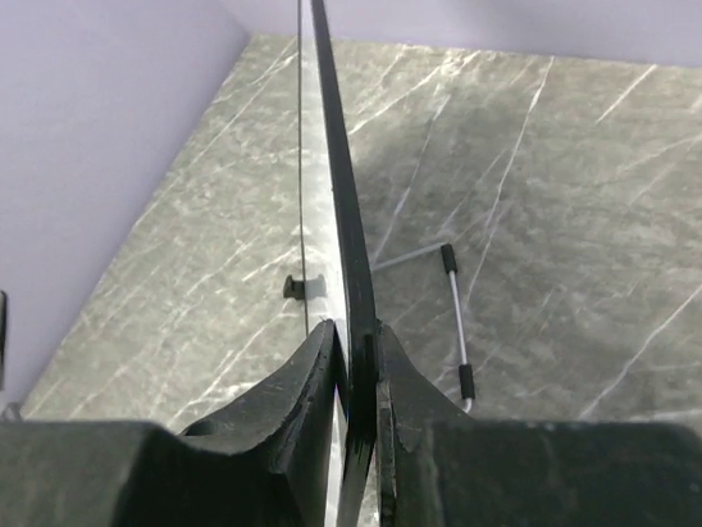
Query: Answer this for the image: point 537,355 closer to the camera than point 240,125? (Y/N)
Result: Y.
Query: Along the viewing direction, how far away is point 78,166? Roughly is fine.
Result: 76 centimetres.
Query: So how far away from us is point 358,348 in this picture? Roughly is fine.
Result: 12 centimetres.
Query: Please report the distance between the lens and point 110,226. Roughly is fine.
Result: 81 centimetres.
